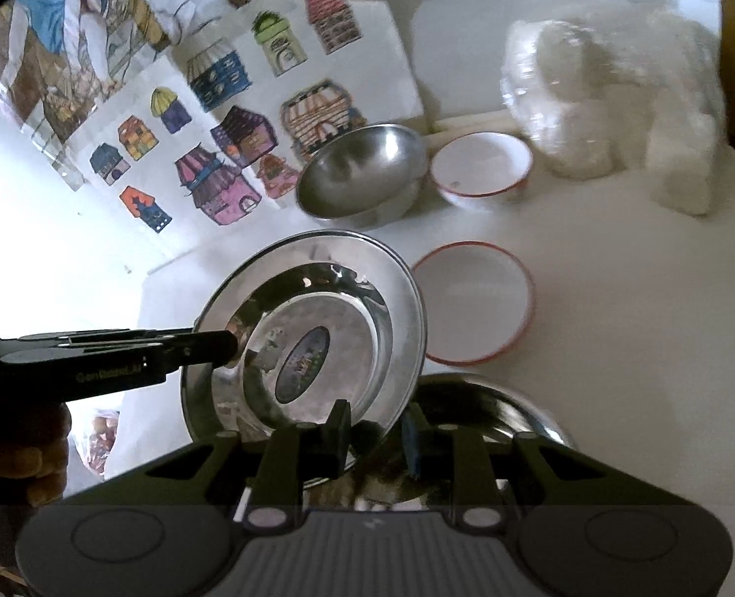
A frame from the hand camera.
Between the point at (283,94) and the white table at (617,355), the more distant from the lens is the point at (283,94).
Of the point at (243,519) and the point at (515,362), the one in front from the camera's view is the point at (243,519).
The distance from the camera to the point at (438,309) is 255 mm.
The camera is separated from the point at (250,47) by 264 mm.
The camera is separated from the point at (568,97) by 223 mm.
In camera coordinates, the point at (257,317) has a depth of 215 mm.
